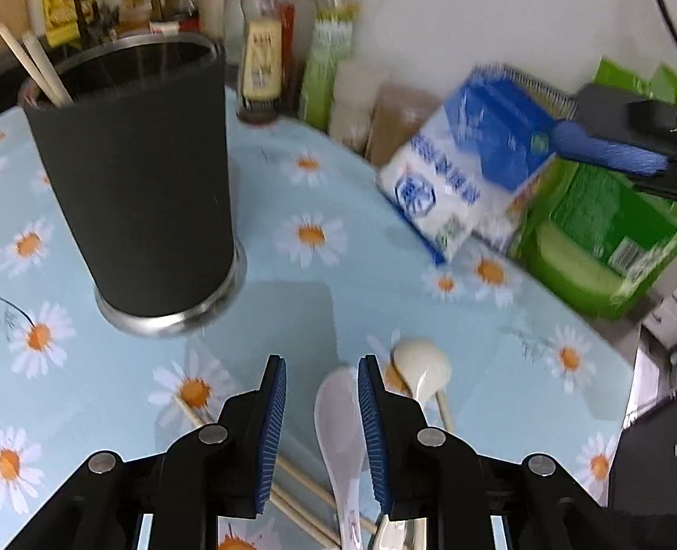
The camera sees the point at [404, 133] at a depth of 32.3 cm.
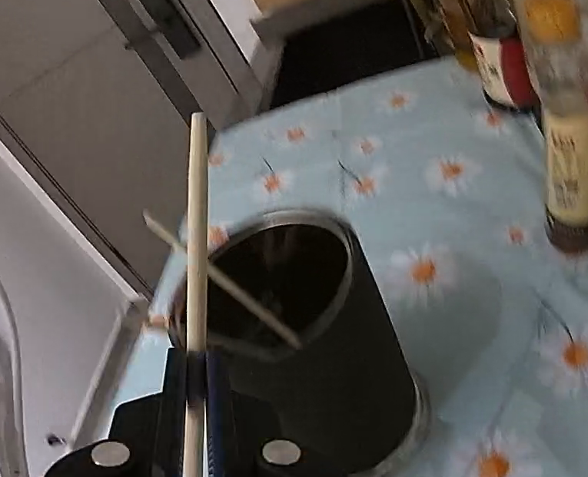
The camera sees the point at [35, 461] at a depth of 134.1 cm.
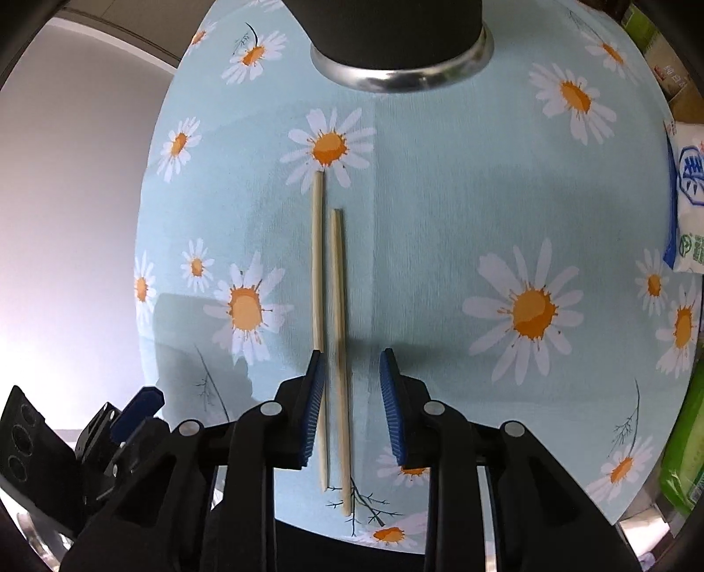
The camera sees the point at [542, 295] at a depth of 10.3 cm.
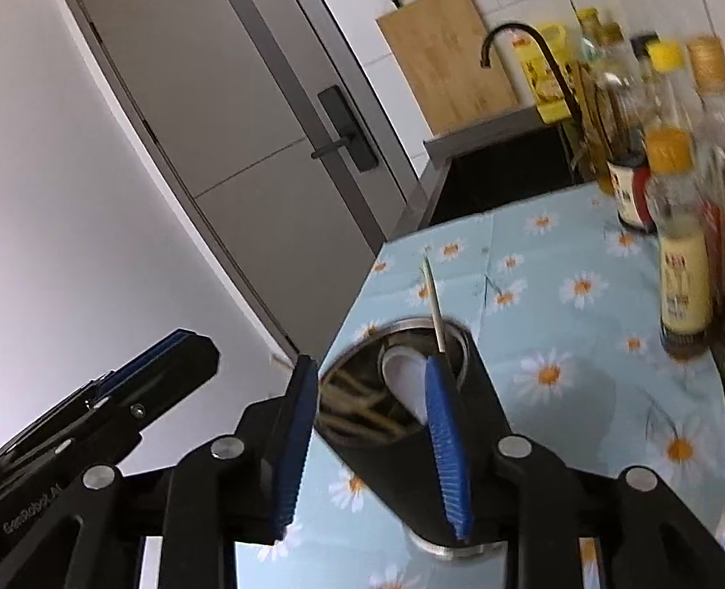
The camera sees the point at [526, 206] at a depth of 67.0 cm.
